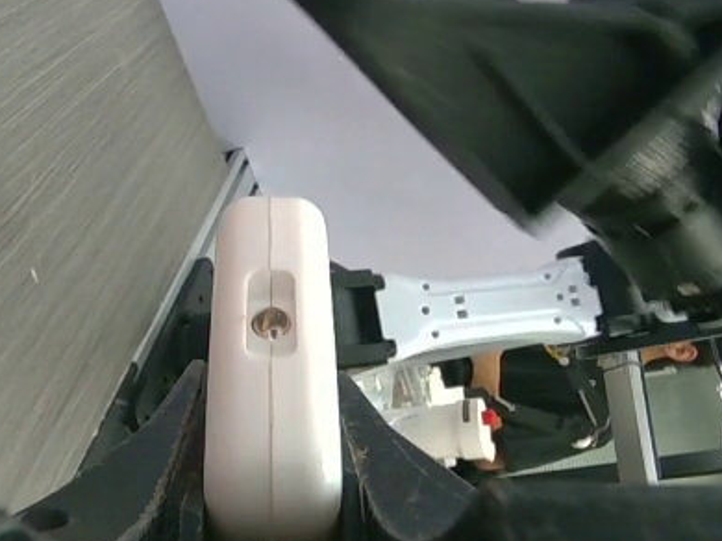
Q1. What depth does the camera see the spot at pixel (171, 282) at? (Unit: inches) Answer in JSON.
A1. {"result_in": 21.7}

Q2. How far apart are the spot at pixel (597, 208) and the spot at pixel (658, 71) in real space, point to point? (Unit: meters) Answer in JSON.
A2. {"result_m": 0.079}

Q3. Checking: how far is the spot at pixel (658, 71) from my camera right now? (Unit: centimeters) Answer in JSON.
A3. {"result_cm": 20.7}

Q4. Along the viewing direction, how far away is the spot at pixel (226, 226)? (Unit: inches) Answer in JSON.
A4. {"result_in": 4.1}

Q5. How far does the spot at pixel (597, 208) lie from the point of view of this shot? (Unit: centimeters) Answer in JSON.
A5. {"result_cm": 27.9}

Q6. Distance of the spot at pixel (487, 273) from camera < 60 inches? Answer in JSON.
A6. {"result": true}

